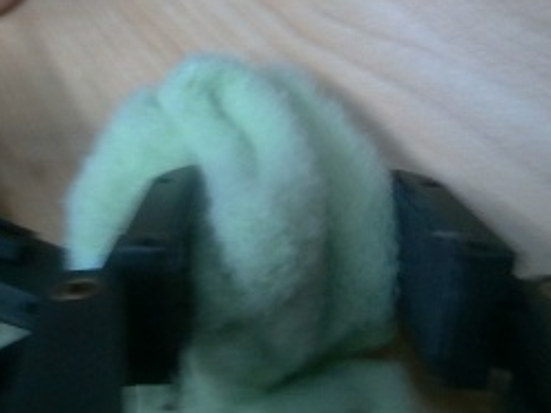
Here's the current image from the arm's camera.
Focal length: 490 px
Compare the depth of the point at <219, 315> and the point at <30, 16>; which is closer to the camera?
point at <219, 315>
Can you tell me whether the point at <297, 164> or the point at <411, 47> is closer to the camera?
point at <297, 164>
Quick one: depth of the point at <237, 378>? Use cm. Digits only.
8.4
